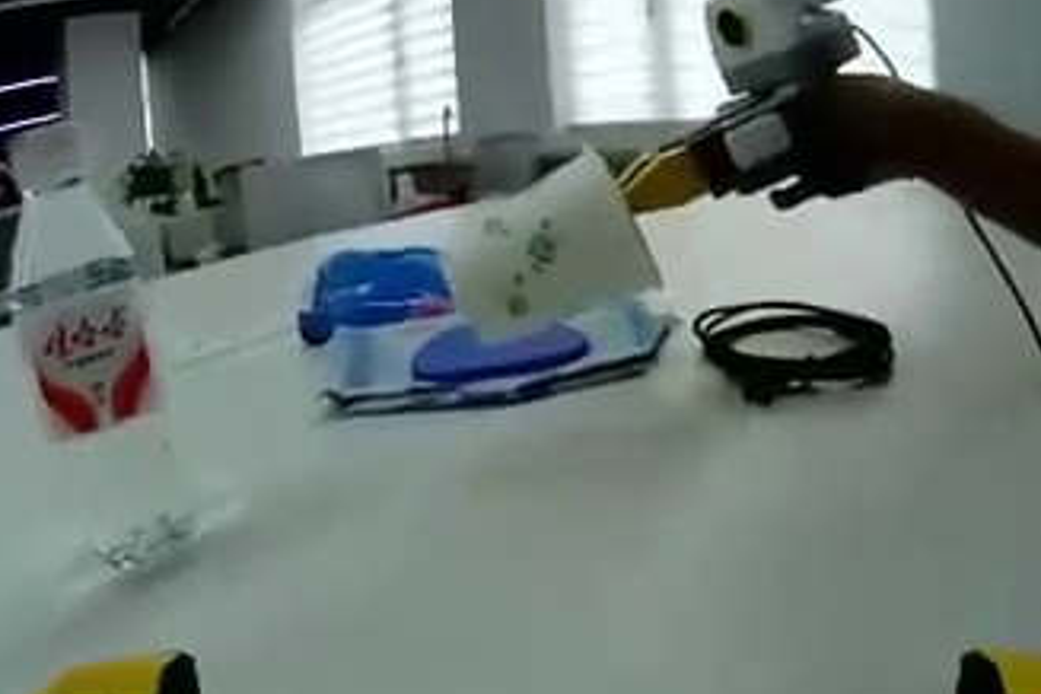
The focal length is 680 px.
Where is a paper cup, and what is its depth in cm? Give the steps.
Pixel: (555, 249)
Edge pixels: (456, 300), (627, 214)
Size in the image = sqrt((627 - 456)**2 + (300 - 214)**2) = 191 px
Physical size ~ 8.1 cm
Distance from the camera = focal length * physical size / size in the image = 680 * 8.1 / 191 = 28.8 cm
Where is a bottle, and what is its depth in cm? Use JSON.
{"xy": [81, 313], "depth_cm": 18.5}
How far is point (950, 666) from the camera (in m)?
0.159
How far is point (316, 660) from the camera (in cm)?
18.3
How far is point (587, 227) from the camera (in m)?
0.271
